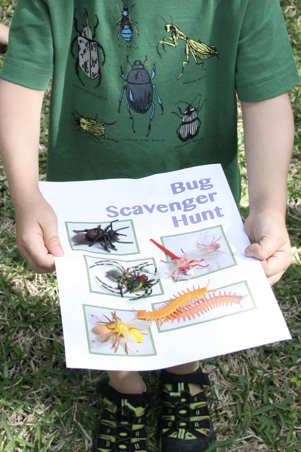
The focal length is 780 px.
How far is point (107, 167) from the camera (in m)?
1.01
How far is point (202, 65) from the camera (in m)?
0.94
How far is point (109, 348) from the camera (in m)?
0.80
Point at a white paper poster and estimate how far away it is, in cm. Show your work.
Position in the image: (157, 273)
Opposite edges: (42, 191), (289, 334)
Span in the image = sqrt((289 - 42)^2 + (334 - 191)^2) = 285 px
Real span: about 31.0 cm
Depth = focal length * real span / span in the image = 780 * 31.0 / 285 = 84.8 cm
